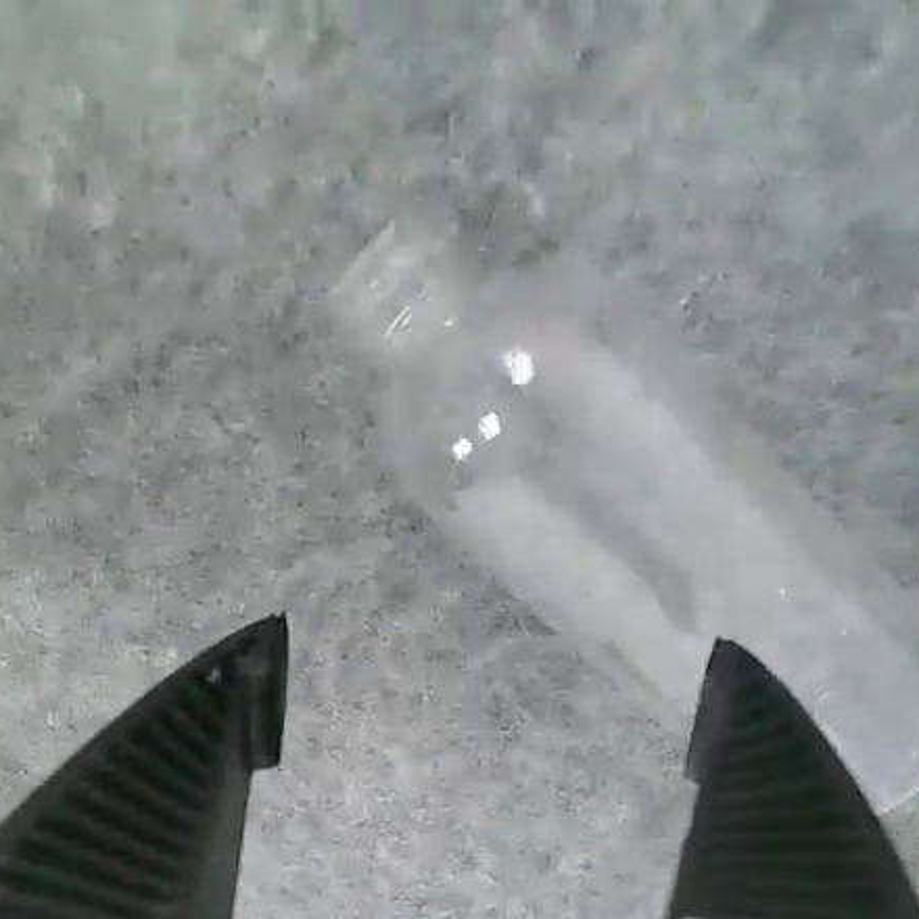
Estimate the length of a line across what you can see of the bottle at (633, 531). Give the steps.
True size ≈ 5.1 cm
Edge pixels: (551, 626), (731, 420)
Size in the image = √((731 − 551)² + (626 − 420)²) = 274 px
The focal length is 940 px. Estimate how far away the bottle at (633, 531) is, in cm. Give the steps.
Distance from the camera = focal length × true size ÷ size in the image = 940 × 5.1 ÷ 274 = 17.5 cm
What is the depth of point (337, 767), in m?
0.20
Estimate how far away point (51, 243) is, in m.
0.16
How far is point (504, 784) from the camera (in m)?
0.20
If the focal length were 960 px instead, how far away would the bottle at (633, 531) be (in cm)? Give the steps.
Distance from the camera = focal length × true size ÷ size in the image = 960 × 5.1 ÷ 274 = 17.9 cm
